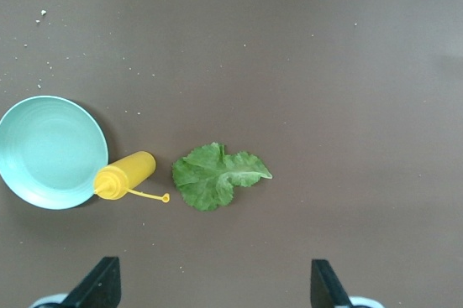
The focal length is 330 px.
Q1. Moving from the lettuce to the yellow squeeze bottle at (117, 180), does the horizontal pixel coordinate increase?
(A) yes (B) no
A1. B

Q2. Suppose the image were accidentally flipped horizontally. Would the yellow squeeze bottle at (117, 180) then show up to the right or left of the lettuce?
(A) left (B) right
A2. B

